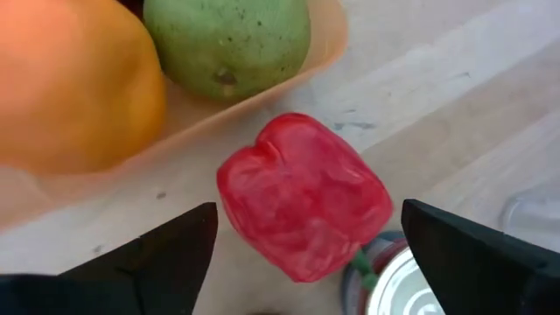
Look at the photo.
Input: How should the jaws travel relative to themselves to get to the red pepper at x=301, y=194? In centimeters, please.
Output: left by 0 cm, up by 0 cm and forward by 1 cm
